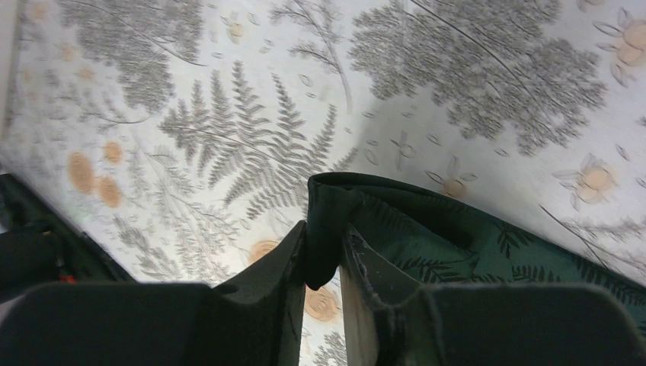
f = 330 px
Let me know the depth of the spot at pixel x=366, y=316. (Unit: centimetres) -> 5.8 centimeters
Estimate the depth separation of the spot at pixel x=119, y=238 relative to the spot at pixel x=206, y=244. (Unit: centimetres) -> 4.4 centimeters
Hey, which is nearer the camera, the spot at pixel x=628, y=132 or the spot at pixel x=135, y=272? -> the spot at pixel x=628, y=132
